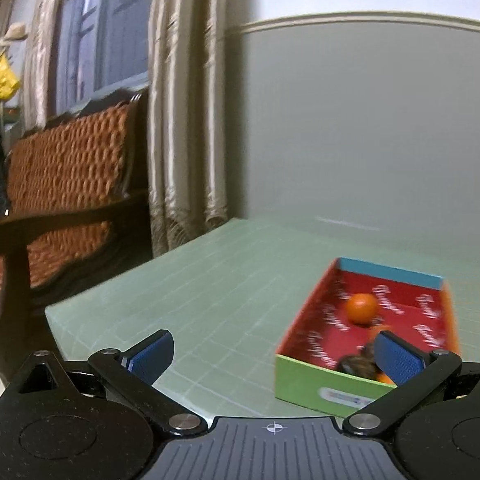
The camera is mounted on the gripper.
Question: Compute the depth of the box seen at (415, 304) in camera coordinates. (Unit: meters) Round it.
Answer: 0.42 m

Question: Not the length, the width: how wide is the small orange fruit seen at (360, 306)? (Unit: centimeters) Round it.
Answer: 4 cm

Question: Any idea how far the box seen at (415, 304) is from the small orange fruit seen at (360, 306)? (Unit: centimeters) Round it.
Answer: 12 cm

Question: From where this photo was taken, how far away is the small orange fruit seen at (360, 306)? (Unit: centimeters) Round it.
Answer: 37 cm

